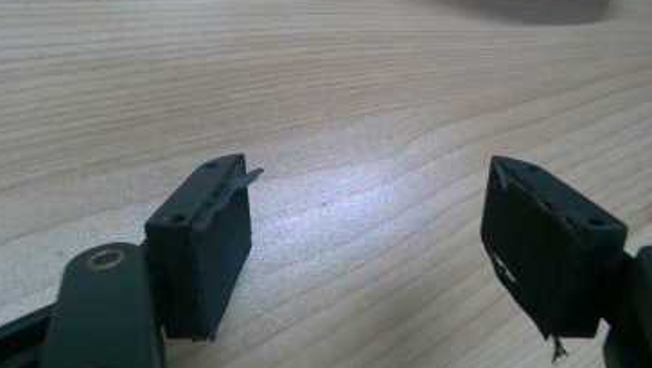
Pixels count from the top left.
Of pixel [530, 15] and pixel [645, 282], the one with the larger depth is pixel [530, 15].
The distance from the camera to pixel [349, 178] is 13 centimeters.
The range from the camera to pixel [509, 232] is 9 centimeters.
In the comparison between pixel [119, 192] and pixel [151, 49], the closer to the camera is pixel [119, 192].
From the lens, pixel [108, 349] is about 5 centimeters away.
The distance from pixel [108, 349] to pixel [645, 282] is 8 centimeters.
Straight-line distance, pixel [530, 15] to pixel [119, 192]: 23 centimeters.
